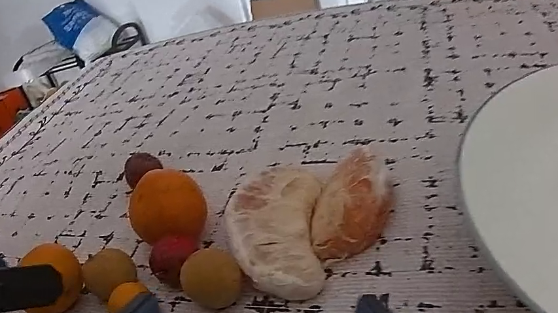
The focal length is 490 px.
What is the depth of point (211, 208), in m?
0.272
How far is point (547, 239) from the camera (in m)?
0.171
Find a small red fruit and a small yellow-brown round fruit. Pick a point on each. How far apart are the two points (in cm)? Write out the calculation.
Small red fruit: at (170, 250), depth ~ 22.0 cm
Small yellow-brown round fruit: at (210, 277), depth ~ 20.3 cm
Offset in the image plane ~ 2.2 cm
Depth offset = 22.0 - 20.3 = 1.7 cm
Total distance = sqrt(offset in the image plane**2 + depth offset**2) = sqrt(2.2**2 + 1.7**2) = 2.8 cm
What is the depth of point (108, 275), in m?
0.222
